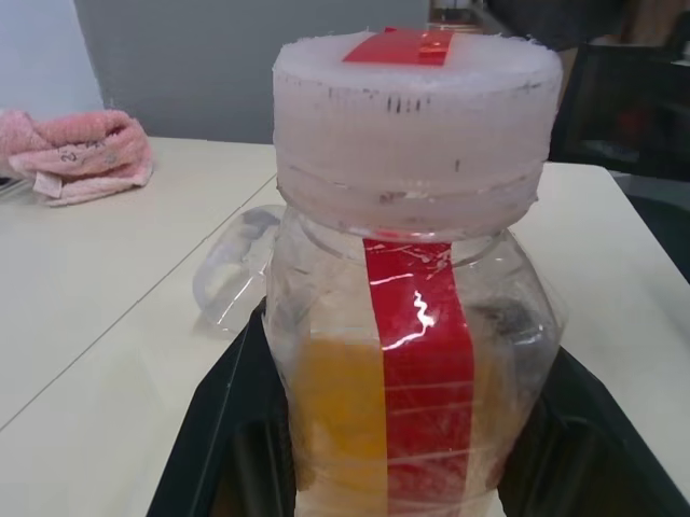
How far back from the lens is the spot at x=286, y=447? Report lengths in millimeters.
About 65 mm.
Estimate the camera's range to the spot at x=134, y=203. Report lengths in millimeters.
472 mm, roughly.
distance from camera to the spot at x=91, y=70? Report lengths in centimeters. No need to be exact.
It's roughly 73 cm from the lens.
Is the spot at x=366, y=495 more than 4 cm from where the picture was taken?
yes
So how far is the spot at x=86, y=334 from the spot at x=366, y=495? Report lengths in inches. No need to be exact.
The distance is about 11 in.
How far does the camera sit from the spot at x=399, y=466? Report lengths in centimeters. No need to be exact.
The spot at x=399, y=466 sits about 6 cm away.
